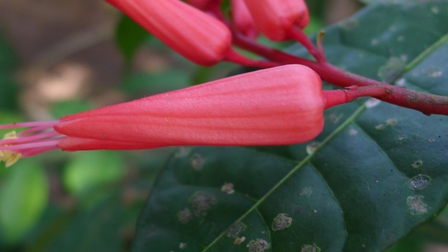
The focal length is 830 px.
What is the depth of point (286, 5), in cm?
10.2
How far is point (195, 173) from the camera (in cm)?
10.2
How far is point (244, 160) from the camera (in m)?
0.10
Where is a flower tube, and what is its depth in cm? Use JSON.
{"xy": [181, 119], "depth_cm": 8.8}
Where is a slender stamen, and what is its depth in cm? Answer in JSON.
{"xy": [15, 141], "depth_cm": 10.0}
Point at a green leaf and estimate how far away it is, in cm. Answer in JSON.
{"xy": [21, 199], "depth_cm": 20.3}
